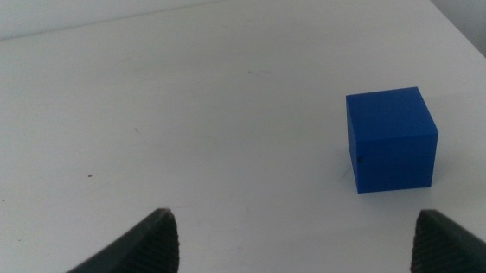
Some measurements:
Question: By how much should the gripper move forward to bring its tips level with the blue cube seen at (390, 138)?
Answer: 12.7 centimetres.

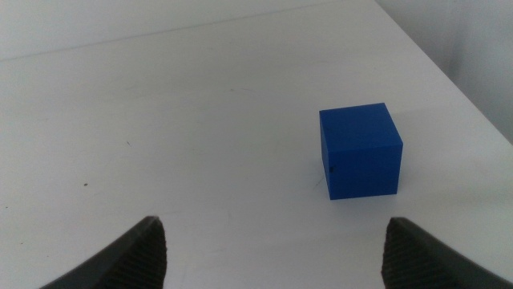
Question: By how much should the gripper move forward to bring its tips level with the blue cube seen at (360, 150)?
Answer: 13.0 centimetres.

